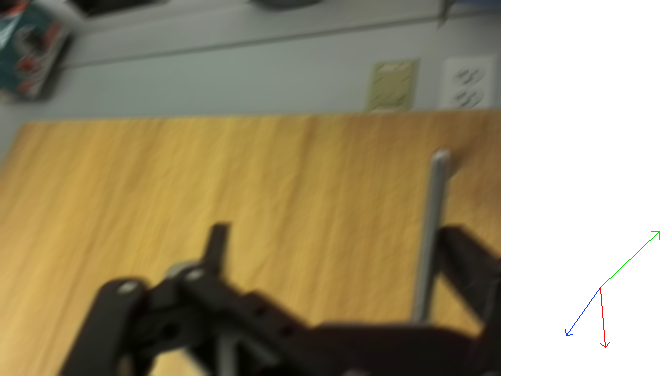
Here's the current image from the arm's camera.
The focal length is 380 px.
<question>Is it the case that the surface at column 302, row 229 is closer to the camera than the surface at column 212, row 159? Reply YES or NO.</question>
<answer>YES</answer>
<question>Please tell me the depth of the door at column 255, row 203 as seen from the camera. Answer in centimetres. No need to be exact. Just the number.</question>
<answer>23</answer>
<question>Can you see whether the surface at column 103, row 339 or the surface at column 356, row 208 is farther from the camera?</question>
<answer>surface at column 356, row 208</answer>
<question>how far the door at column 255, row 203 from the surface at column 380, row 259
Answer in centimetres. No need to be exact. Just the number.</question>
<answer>8</answer>
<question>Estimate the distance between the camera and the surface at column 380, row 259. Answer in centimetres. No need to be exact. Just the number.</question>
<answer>19</answer>
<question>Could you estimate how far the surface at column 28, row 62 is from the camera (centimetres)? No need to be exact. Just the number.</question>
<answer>108</answer>
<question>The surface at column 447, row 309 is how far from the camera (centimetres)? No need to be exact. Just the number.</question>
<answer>17</answer>
